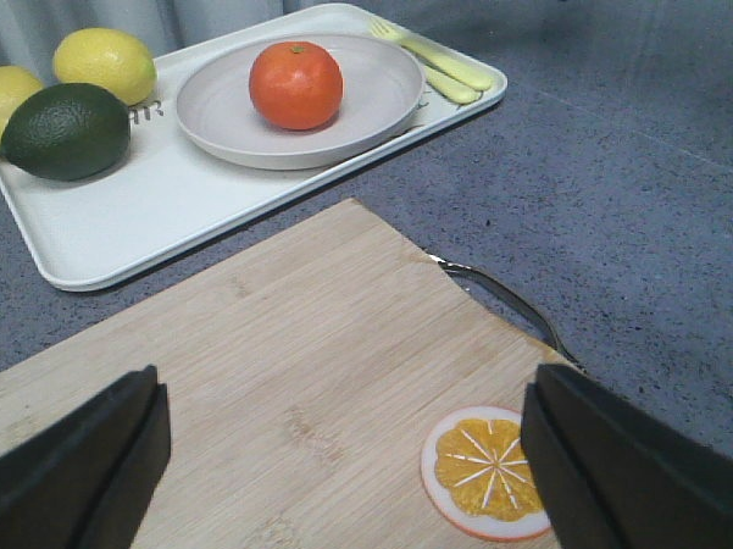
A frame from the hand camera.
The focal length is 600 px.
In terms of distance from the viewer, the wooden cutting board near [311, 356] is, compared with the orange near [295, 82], closer.
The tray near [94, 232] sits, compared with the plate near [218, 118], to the left in the photo.
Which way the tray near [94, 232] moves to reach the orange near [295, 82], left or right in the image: right.
